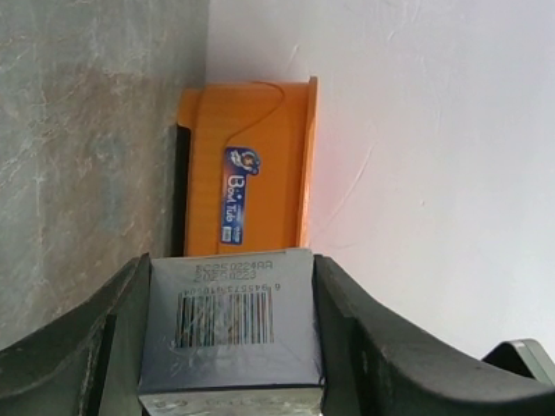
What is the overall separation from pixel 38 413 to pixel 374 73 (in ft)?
2.873

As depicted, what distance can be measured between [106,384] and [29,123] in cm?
24.7

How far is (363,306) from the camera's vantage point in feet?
0.340

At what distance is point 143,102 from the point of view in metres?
0.519

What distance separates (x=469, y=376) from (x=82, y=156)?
350mm

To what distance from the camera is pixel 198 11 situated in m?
0.746

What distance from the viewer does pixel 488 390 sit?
63 mm

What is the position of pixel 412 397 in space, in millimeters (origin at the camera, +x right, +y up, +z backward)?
(15, -22, -64)

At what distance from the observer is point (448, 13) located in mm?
861

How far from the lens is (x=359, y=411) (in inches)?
3.48

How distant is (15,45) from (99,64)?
0.400 feet

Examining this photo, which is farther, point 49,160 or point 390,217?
point 390,217

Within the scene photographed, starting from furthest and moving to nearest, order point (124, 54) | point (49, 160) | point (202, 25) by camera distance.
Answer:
point (202, 25) → point (124, 54) → point (49, 160)

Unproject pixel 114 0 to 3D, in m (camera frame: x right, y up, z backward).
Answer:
(-0.126, 0.161, -0.411)

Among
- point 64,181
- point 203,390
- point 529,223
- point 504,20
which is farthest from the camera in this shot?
point 529,223

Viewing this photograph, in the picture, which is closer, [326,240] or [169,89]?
[169,89]

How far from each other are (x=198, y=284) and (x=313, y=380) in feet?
0.118

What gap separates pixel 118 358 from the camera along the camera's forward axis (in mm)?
97

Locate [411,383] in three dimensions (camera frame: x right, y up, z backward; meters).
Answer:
(0.016, -0.021, -0.066)

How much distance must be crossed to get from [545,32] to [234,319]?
898 mm

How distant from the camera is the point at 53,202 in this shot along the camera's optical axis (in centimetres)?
33.4

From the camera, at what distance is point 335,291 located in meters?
0.114

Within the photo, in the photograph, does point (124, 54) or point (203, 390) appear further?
point (124, 54)
